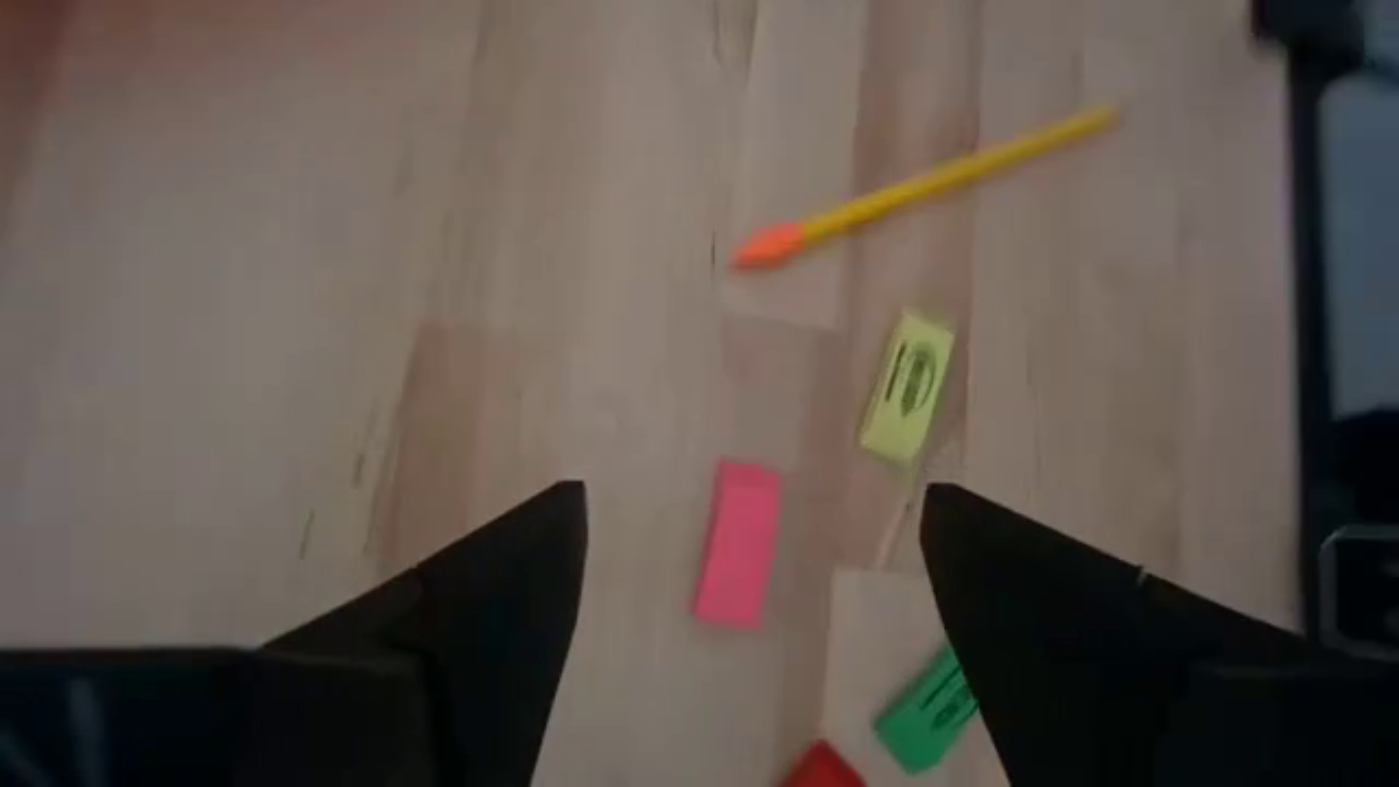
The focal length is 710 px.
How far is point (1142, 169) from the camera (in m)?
0.286
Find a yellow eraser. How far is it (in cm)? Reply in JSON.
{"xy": [908, 388], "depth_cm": 24.4}
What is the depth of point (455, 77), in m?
0.228
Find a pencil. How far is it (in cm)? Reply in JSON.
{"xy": [930, 189], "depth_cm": 25.6}
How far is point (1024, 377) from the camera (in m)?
0.259
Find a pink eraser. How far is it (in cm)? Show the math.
Location: (742, 538)
Opposite edges: (725, 625), (755, 464)
Span in pixels = √((755 - 725)² + (625 - 464)²) = 164 px
Physical span ≈ 5.2 cm
Depth = focal length × physical span / span in pixels = 710 × 5.2 / 164 = 22.5 cm
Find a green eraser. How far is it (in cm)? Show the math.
Location: (934, 705)
Opposite edges: (904, 687), (958, 735)
Span in pixels = √((958 - 904)² + (735 - 687)²) = 72 px
Physical span ≈ 2.3 cm
Depth = focal length × physical span / span in pixels = 710 × 2.3 / 72 = 22.7 cm
